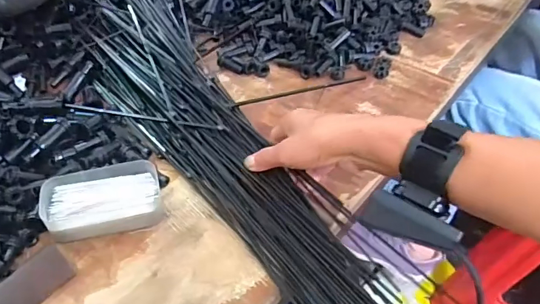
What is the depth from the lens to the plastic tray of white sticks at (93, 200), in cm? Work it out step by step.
Edge pixels: (38, 213), (160, 190)
True span across the line of sight ≈ 13.0 cm
Span in pixels = √((160 − 38)² + (213 − 190)²) = 124 px
Focal length ≈ 440 px
Depth = focal length × true span / span in pixels = 440 × 13.0 / 124 = 46.1 cm
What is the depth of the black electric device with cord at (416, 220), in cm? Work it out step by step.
Edge pixels: (365, 204), (461, 240)
True span across the line of sight ≈ 8.0 cm
Span in pixels = √((461 − 365)² + (240 − 204)²) = 103 px
Depth = focal length × true span / span in pixels = 440 × 8.0 / 103 = 34.2 cm
